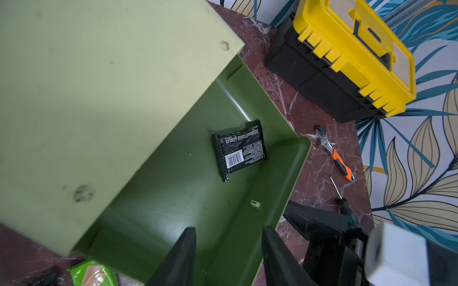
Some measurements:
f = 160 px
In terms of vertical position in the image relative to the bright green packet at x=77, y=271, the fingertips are further up.
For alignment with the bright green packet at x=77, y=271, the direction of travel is left.
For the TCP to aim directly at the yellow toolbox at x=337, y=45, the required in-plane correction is 224 mm right and 107 mm up.
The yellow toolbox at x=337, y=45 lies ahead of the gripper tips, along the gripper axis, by 314 mm.
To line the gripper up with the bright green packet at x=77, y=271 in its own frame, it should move 214 mm left and 166 mm down.
